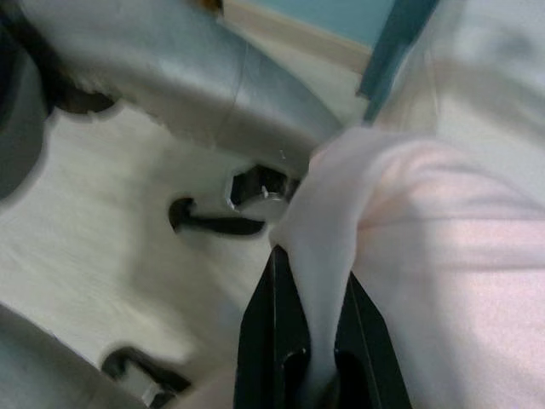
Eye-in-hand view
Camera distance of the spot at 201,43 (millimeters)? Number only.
241
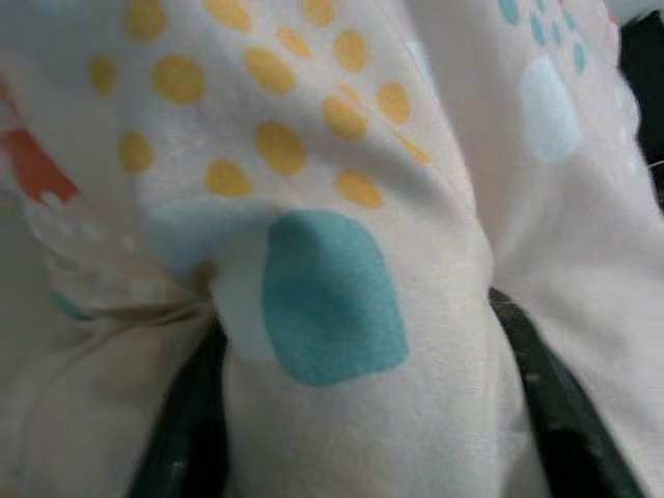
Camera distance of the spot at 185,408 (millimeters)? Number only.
61
